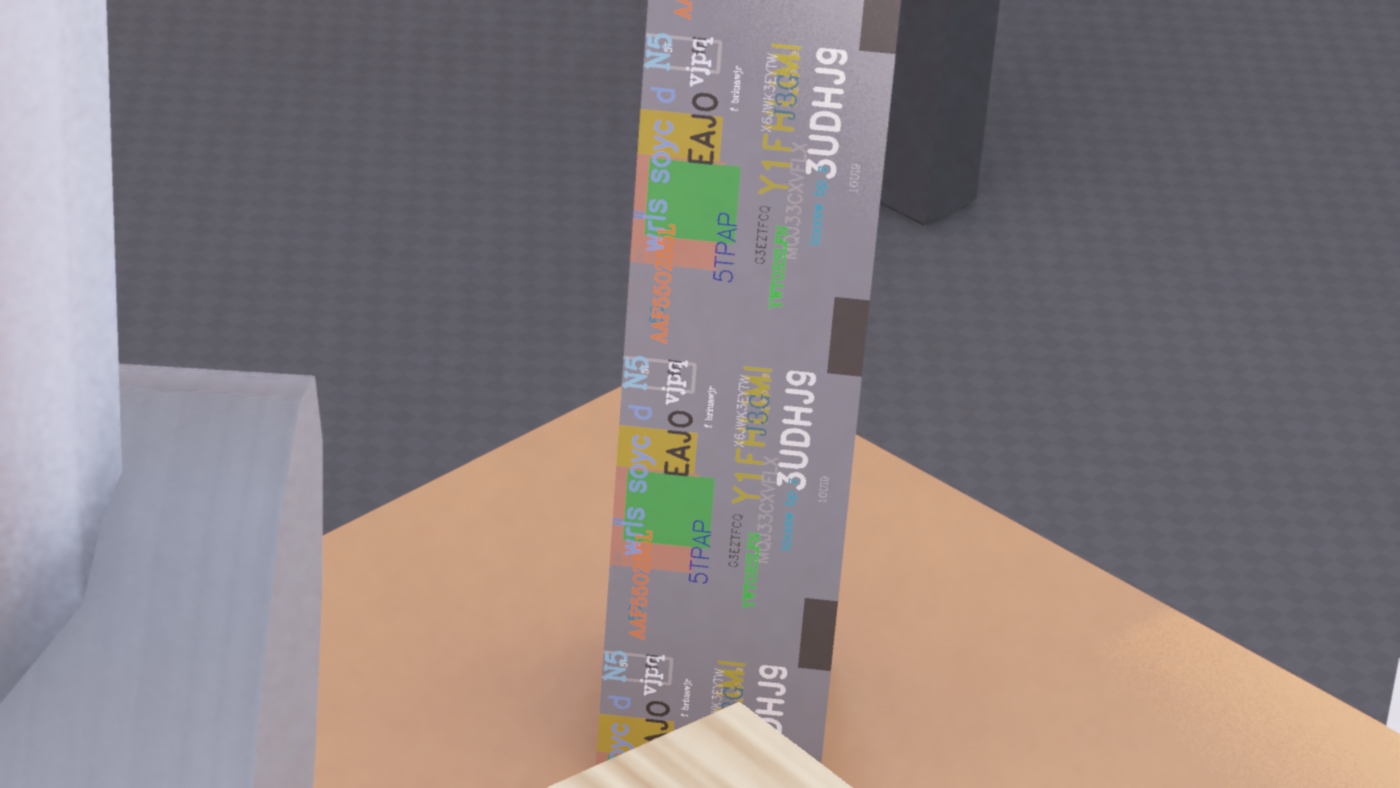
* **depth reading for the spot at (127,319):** 225 cm.
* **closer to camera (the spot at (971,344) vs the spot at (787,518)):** The spot at (787,518).
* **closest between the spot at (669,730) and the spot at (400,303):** The spot at (669,730).
